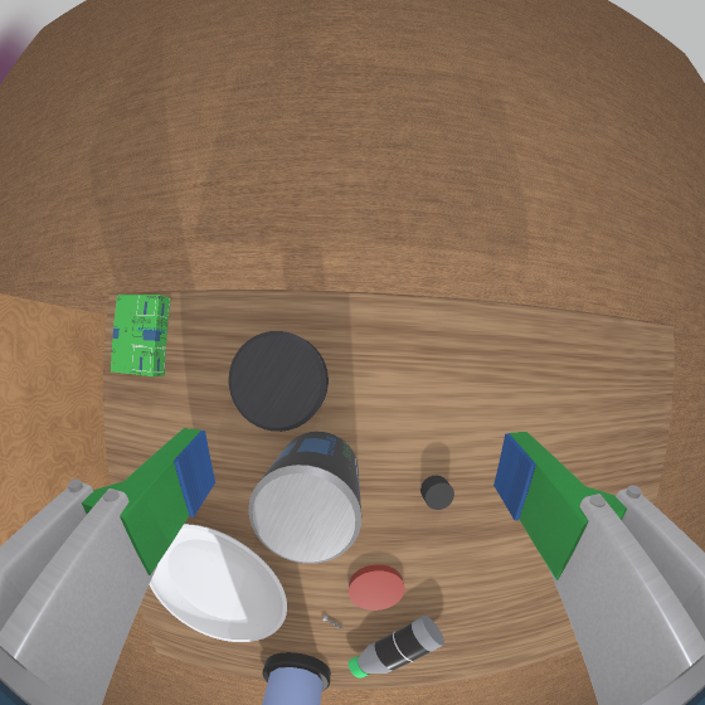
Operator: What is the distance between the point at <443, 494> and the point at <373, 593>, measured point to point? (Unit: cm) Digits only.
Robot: 13.9
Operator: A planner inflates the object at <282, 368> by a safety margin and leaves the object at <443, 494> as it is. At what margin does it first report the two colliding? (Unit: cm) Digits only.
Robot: 12.4
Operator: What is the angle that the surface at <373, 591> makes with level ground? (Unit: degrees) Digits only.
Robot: 0
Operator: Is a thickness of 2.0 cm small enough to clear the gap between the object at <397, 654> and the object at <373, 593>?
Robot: yes
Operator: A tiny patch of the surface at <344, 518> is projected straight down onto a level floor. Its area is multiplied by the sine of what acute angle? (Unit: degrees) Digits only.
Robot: 90
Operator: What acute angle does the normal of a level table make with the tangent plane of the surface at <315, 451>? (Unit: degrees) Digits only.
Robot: 0
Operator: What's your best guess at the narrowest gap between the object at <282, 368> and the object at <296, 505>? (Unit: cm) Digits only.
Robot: 1.1
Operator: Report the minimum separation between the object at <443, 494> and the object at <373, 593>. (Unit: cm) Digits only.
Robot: 8.7
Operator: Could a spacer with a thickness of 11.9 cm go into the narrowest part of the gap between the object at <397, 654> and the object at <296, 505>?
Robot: yes
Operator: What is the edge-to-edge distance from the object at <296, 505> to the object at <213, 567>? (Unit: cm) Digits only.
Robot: 7.5
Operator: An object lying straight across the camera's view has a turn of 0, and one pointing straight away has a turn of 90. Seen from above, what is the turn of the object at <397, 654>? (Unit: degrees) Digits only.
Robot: 39
